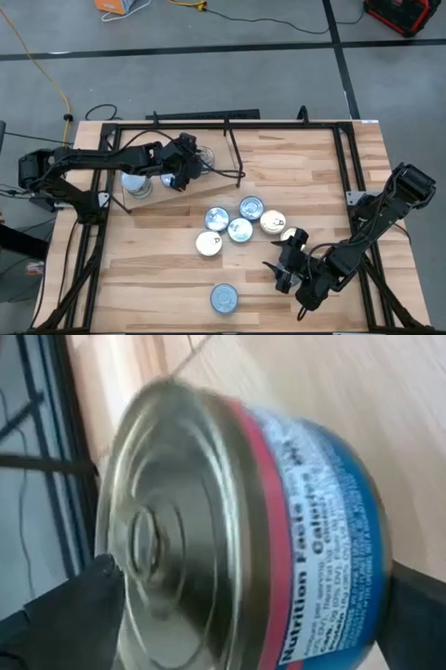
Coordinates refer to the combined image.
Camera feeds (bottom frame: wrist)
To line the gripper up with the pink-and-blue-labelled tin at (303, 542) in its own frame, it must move 18 millimeters up.
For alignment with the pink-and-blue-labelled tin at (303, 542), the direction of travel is right.
